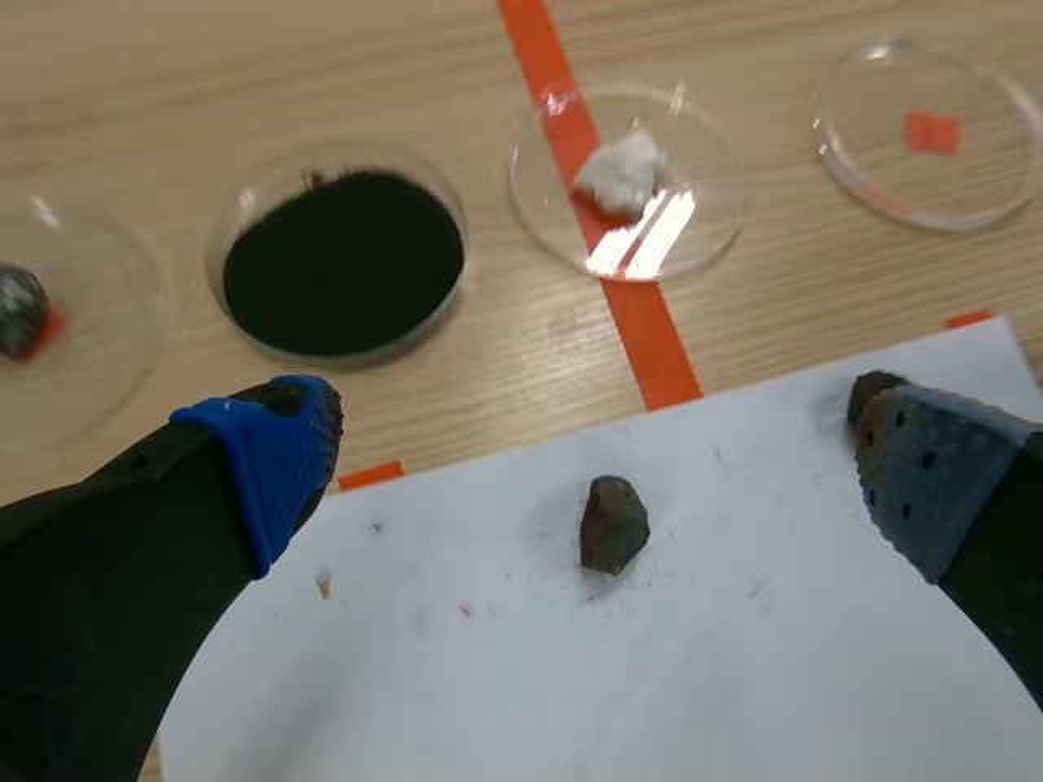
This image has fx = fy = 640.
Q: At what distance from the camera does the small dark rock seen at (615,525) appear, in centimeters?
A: Depth: 17.9 centimeters.
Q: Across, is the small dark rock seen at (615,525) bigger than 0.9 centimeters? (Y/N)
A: Y
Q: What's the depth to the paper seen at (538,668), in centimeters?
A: The depth is 18.5 centimeters.
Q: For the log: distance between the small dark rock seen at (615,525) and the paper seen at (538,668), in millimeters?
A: Close to 48 millimeters.
